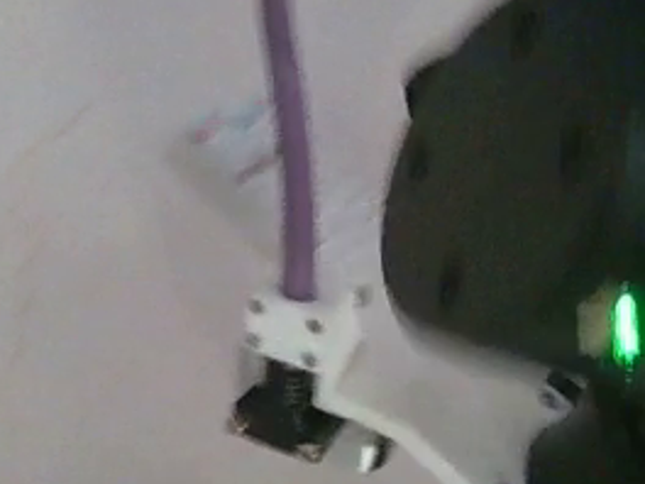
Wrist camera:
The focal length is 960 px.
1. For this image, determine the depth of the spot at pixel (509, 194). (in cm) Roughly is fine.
13
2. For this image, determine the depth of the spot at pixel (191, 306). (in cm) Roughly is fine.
40
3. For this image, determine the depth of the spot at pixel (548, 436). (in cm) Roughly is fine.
21
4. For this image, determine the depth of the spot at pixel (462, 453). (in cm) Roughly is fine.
21
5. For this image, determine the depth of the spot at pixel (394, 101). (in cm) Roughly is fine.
56
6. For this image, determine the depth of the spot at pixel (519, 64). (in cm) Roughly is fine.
14
